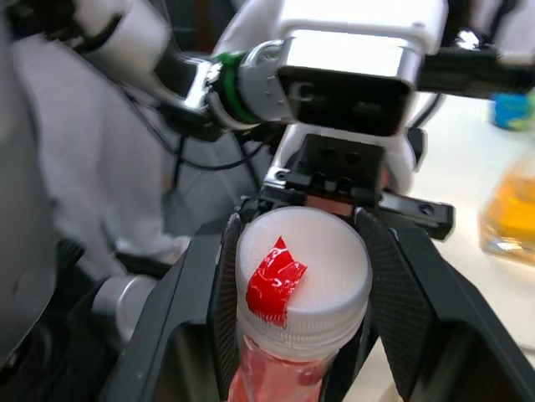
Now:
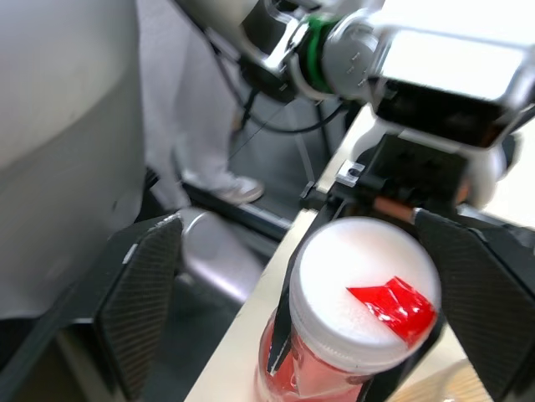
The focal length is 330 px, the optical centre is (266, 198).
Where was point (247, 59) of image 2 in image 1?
[166, 104]
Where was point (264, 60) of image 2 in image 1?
[183, 102]
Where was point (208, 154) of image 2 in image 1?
[141, 217]
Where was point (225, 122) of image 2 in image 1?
[154, 182]
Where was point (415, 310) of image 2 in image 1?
moved
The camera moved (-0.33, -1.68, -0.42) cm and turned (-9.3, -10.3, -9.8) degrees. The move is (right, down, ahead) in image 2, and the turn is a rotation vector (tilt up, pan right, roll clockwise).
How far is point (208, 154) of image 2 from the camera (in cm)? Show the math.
Match in image 1: (141, 217)
Lens distortion: small
Corrected for the turn = (141, 217) rotated by (9.3, 10.3, 9.8) degrees = (207, 148)
Disparity in y = 148 - 154 = -6 px, too small to triangulate
Depth by eye ≈ 102.2 cm
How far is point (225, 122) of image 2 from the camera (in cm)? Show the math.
Match in image 1: (154, 182)
Lens distortion: small
Corrected for the turn = (154, 182) rotated by (9.3, 10.3, 9.8) degrees = (224, 116)
Disparity in y = 116 - 122 = -6 px, too small to triangulate
Depth by eye ≈ 95.5 cm
